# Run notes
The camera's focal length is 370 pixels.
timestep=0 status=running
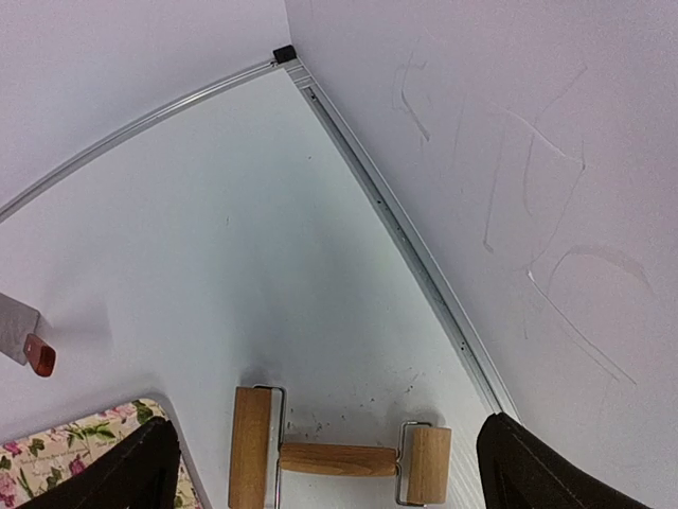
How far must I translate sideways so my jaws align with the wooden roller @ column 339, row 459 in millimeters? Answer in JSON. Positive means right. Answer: {"right_mm": 4}
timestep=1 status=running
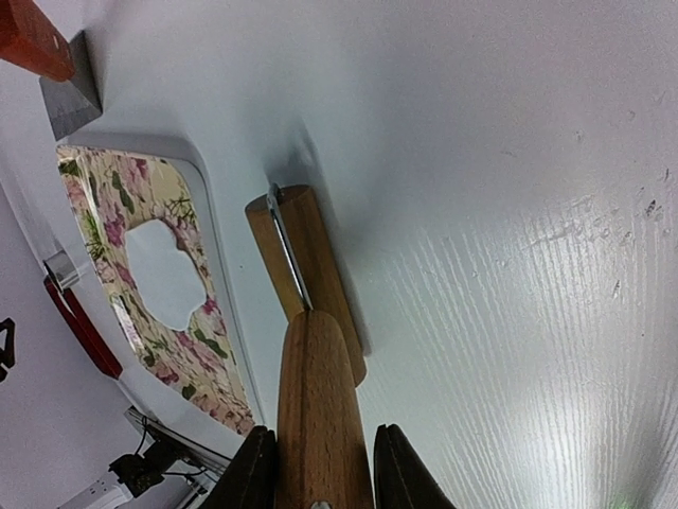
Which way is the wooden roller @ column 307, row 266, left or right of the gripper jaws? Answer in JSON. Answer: {"value": "left"}
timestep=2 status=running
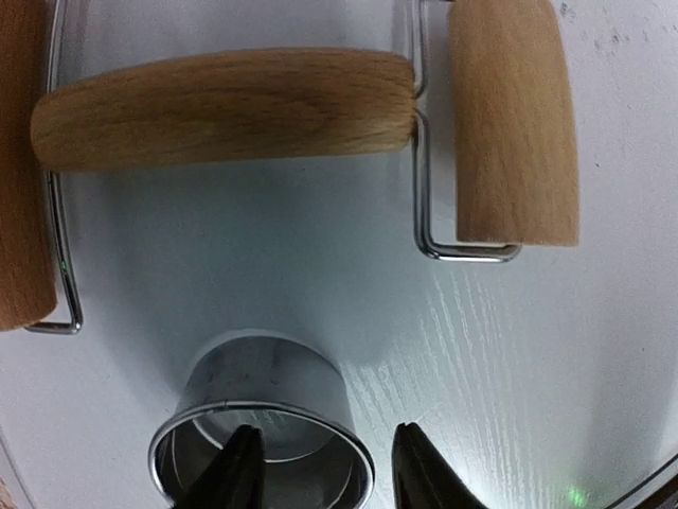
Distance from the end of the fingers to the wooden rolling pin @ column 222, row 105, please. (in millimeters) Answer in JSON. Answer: {"value_mm": 89}
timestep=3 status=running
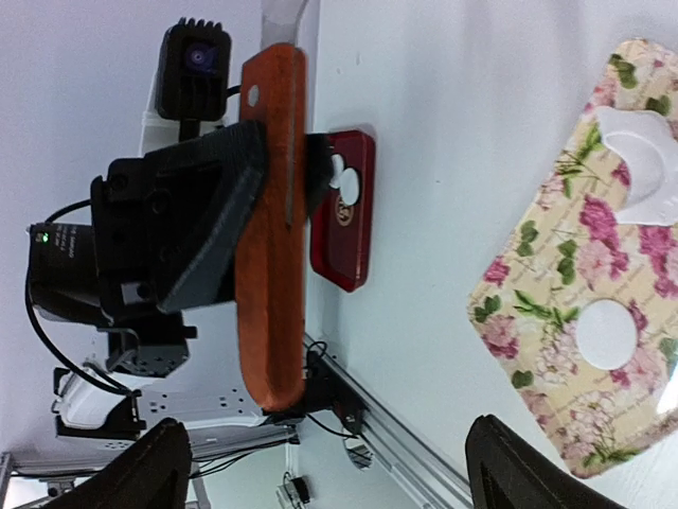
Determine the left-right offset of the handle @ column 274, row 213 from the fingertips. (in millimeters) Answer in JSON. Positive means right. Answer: {"right_mm": -18}
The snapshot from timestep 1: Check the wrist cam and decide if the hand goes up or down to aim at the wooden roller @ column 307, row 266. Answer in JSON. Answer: {"value": "up"}
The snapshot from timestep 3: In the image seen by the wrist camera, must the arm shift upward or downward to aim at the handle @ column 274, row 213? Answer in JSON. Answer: {"value": "up"}
